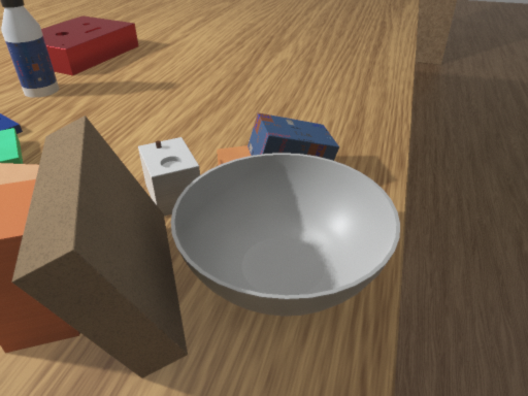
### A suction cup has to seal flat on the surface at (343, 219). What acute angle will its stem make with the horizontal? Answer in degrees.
40

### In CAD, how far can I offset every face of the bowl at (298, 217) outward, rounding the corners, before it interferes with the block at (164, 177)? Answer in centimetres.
3.6

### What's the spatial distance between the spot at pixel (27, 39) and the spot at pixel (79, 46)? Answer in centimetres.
13.0

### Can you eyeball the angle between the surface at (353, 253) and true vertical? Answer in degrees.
46

